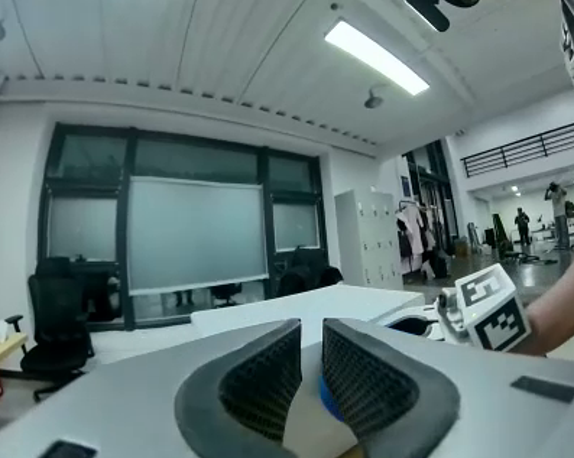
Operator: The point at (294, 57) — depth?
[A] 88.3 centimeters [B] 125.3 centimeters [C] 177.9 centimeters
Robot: [C] 177.9 centimeters
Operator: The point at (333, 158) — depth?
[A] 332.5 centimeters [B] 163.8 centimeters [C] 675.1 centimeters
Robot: [A] 332.5 centimeters
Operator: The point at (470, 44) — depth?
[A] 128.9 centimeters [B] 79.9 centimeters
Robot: [A] 128.9 centimeters
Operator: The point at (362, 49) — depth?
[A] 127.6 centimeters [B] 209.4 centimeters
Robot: [A] 127.6 centimeters
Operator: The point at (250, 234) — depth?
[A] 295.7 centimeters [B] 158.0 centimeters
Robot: [A] 295.7 centimeters
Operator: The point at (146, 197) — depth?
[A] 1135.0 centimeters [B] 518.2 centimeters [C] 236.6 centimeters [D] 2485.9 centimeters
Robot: [C] 236.6 centimeters
